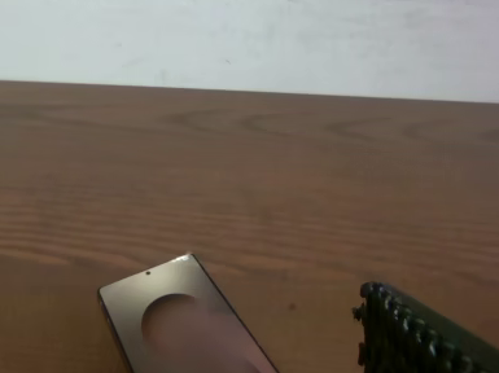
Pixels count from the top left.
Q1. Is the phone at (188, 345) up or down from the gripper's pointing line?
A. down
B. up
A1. A

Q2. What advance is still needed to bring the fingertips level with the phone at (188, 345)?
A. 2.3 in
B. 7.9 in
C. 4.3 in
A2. C

